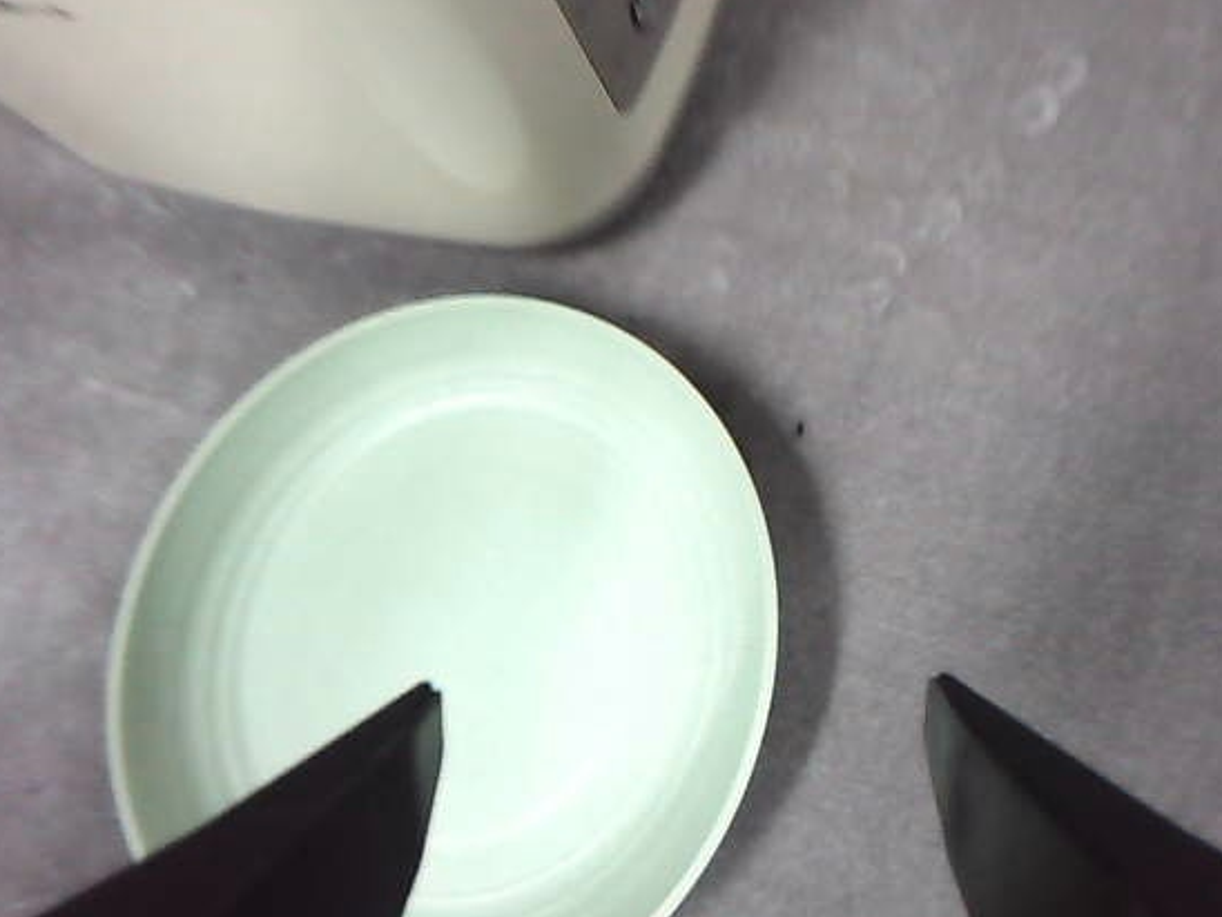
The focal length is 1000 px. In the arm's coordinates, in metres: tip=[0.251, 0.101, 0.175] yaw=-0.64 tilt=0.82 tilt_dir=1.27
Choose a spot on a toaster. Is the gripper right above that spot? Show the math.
Toaster: pixel (449, 88)
Spot straight below the gripper: (876, 801)
Offset right in the image ≈ -0.076 m
Offset up in the image ≈ 0.158 m
Image right, in the arm's axes = (cos(yaw), sin(yaw)) = (cos(-0.64), sin(-0.64)) = (0.802, -0.597)
Image up, in the arm's axes = (-sin(yaw), cos(yaw)) = (0.597, 0.802)
Move = offset right * image right + offset up * image up = -0.076 * (0.802, -0.597) + 0.158 * (0.597, 0.802) = (0.033, 0.172) m
Goal = tip + move = (0.251, 0.101) + (0.033, 0.172) = (0.284, 0.273) m
Length of the move = sqrt(0.033^2 + 0.172^2) = 0.175 m
Lined up (within 0.02 m)? 0.175 >= 0.02, so no
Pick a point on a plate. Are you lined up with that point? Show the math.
Plate: pixel (478, 496)
Spot straight below the gripper: (876, 801)
Offset right in the image ≈ -0.113 m
Offset up in the image ≈ 0.089 m
Image right, in the arm's axes = (cos(yaw), sin(yaw)) = (cos(-0.64), sin(-0.64)) = (0.802, -0.597)
Image up, in the arm's axes = (-sin(yaw), cos(yaw)) = (0.597, 0.802)
Move = offset right * image right + offset up * image up = -0.113 * (0.802, -0.597) + 0.089 * (0.597, 0.802) = (-0.037, 0.139) m
Goal = tip + move = (0.251, 0.101) + (-0.037, 0.139) = (0.214, 0.240) m
Length of the move = sqrt((-0.037)^2 + 0.139^2) = 0.144 m
Lined up (within 0.02 m)? 0.144 >= 0.02, so no
